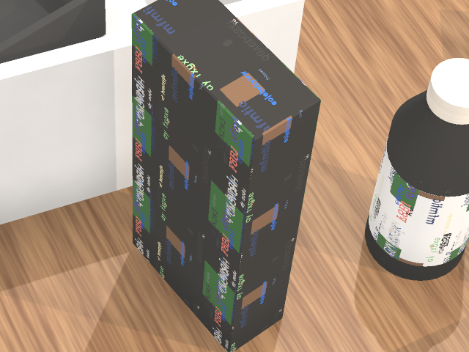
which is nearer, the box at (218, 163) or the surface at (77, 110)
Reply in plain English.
Of the surface at (77, 110) and the box at (218, 163), the one nearer the lens is the box at (218, 163).
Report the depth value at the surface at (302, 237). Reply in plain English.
The picture puts the surface at (302, 237) at a depth of 0.743 metres.
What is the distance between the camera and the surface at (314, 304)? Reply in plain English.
The picture puts the surface at (314, 304) at a depth of 0.719 metres.
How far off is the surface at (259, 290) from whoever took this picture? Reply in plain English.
The depth at the surface at (259, 290) is 0.664 metres.
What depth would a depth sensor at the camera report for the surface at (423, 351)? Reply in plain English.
The depth of the surface at (423, 351) is 0.707 metres.
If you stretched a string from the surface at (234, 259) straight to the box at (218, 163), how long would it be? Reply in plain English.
Measured point to point, the surface at (234, 259) and the box at (218, 163) are 0.059 metres apart.
